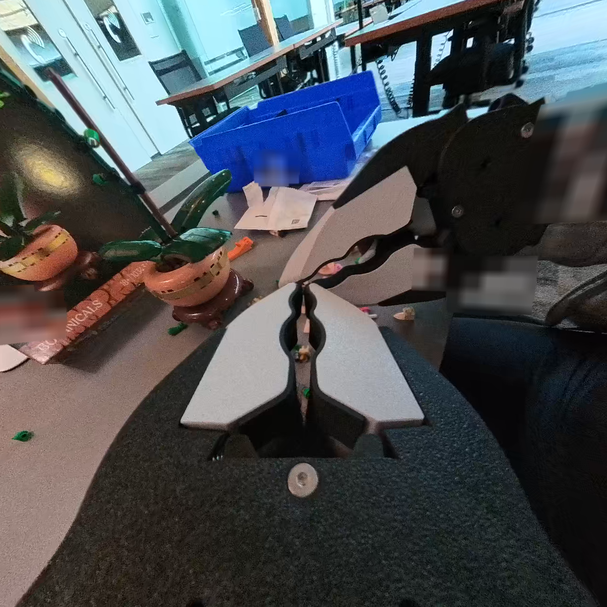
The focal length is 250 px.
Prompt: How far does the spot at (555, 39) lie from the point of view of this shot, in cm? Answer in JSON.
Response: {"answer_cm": 274.6}

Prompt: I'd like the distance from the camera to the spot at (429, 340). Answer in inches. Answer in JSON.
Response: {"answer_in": 7.8}

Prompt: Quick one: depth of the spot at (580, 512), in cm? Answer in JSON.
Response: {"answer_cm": 17.9}

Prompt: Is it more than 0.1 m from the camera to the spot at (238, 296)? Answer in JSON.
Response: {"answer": true}

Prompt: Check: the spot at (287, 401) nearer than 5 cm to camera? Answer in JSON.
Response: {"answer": false}

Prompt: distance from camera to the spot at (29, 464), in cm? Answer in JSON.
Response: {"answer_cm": 22.0}

